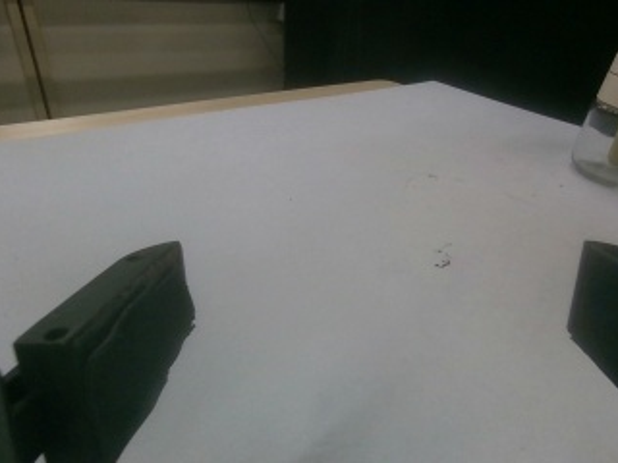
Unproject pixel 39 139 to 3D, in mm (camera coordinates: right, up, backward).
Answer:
(-215, 73, -348)

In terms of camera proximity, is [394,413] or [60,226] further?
[60,226]

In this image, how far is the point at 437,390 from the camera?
0.18m

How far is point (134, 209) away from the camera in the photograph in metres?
0.28

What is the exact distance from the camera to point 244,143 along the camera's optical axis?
382mm

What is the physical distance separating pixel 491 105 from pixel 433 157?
0.26 m

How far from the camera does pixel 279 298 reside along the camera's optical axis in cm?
21.9

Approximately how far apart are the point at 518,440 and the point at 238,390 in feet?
0.37

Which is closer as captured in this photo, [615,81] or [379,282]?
[379,282]

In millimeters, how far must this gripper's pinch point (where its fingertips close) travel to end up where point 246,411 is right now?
91

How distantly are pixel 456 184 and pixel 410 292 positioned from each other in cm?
16.1

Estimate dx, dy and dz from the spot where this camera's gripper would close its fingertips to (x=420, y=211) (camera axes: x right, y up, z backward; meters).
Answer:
(0.067, 0.023, -0.198)

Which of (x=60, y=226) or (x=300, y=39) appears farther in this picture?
(x=300, y=39)

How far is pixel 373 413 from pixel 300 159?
243 mm

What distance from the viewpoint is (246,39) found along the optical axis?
65.06 inches

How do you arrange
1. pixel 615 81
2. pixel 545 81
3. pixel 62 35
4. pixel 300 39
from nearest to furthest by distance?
pixel 615 81 < pixel 545 81 < pixel 62 35 < pixel 300 39

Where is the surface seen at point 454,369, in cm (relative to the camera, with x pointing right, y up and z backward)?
(6.7, -6.4, -18.9)

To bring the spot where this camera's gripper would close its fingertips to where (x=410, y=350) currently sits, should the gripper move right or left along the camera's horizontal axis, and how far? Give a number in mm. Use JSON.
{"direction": "right", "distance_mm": 31}

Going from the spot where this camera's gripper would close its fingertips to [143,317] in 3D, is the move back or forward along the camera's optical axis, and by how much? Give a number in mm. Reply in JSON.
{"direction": "back", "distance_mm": 39}

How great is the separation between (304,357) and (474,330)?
0.09 m

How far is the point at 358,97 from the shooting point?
0.54m

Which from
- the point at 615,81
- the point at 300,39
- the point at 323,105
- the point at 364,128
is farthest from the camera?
the point at 300,39

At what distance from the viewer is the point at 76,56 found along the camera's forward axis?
134.2 centimetres

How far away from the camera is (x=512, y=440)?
0.16m

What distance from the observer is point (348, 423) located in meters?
0.16

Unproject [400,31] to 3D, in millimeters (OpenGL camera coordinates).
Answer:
(236, 511, -1054)

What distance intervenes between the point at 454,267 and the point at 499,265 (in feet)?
0.11
